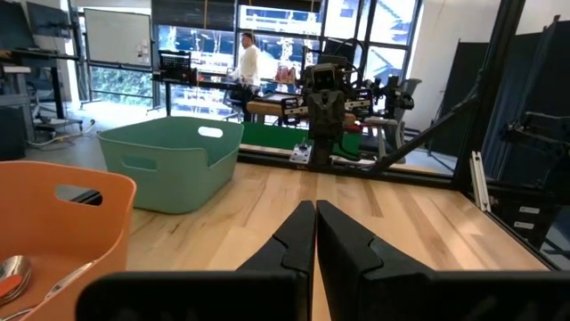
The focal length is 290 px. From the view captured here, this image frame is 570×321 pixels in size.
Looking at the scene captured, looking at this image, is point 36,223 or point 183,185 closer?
point 36,223

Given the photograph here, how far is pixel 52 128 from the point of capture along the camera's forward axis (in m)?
3.331

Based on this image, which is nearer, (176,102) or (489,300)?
(489,300)

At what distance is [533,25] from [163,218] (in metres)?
4.319

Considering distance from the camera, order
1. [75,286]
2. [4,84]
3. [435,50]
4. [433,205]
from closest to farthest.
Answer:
[75,286], [433,205], [4,84], [435,50]

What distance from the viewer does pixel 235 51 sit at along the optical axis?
4.571m

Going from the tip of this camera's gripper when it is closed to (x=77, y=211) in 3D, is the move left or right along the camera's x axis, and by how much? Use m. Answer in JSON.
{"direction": "left", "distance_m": 0.248}

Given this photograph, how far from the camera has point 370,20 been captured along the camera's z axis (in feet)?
14.541

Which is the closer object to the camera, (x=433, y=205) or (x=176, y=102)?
(x=433, y=205)

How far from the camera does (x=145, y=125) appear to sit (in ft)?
1.900

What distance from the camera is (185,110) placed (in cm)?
452.3

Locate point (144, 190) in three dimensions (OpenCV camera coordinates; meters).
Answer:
(-0.229, 0.043, 0.460)

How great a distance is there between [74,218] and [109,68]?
5.225 metres

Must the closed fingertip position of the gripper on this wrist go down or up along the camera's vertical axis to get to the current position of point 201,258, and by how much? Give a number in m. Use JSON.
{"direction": "down", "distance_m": 0.106}

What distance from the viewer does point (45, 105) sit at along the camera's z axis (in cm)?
365.1

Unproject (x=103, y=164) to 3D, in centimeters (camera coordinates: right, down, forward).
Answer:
(-178.5, 1.1, 277.5)

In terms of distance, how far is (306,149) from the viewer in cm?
87.0

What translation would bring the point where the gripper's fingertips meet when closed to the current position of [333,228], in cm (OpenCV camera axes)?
(0.3, -0.1, -2.8)

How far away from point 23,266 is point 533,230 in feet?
3.286

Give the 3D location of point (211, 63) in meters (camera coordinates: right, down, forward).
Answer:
(-1.221, -1.590, 4.597)

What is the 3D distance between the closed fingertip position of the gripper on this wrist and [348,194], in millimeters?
543

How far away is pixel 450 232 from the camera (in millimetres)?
520

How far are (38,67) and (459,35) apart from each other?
5.435 meters

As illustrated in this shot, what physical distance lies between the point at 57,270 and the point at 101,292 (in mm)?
390

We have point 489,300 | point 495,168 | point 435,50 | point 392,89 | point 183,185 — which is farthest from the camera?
point 435,50

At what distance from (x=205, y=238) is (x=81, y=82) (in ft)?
17.733

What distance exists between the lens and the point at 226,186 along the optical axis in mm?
611
